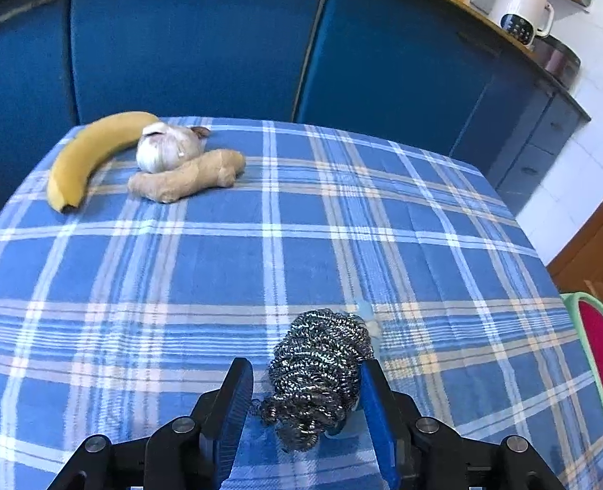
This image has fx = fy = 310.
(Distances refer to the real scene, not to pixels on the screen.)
### Tell me how far it is between pixel (x=304, y=266) and pixel (x=125, y=300). Reply in plain English.
The actual distance between pixel (x=304, y=266) and pixel (x=125, y=300) is close to 11.0 cm.

### what depth is pixel (x=279, y=403) at
Reply in plain English.
In this image, the depth of pixel (x=279, y=403) is roughly 10.0 cm.

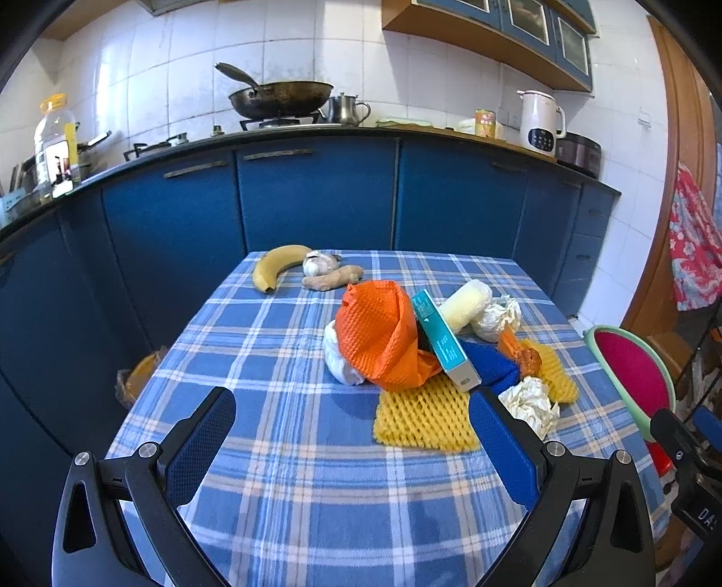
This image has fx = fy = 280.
### Tell me how far it is between pixel (x=532, y=264) and pixel (x=338, y=292). Reply in plain English.
The actual distance between pixel (x=532, y=264) and pixel (x=338, y=292) is close to 89.3 cm.

### what depth is pixel (x=338, y=292) at
Reply in plain English.
In this image, the depth of pixel (x=338, y=292) is roughly 39.5 cm.

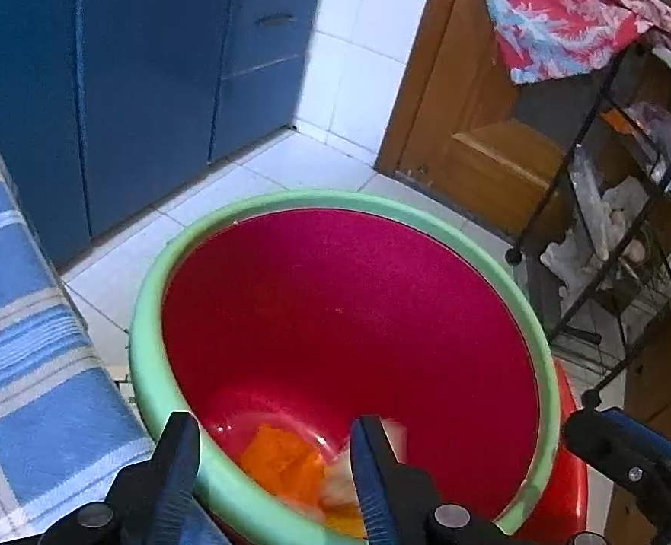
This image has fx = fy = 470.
### Tell me how far it is between pixel (x=68, y=179) and pixel (x=189, y=520). Reply in plain English.
The actual distance between pixel (x=68, y=179) and pixel (x=189, y=520) is close to 76.9 cm.

### what depth is pixel (x=528, y=226) at
Reply in plain English.
In this image, the depth of pixel (x=528, y=226) is roughly 115.9 cm.

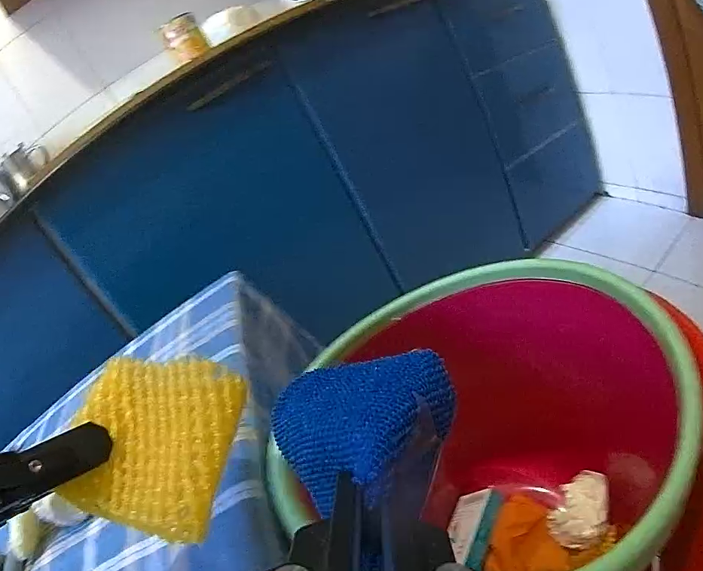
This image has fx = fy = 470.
### Tell me how far it is between pixel (x=371, y=304) and pixel (x=521, y=412). Reply in plain English.
The actual distance between pixel (x=371, y=304) and pixel (x=521, y=412) is close to 58.8 cm.

### what depth is pixel (x=350, y=496) at
Reply in plain English.
In this image, the depth of pixel (x=350, y=496) is roughly 10.0 cm.

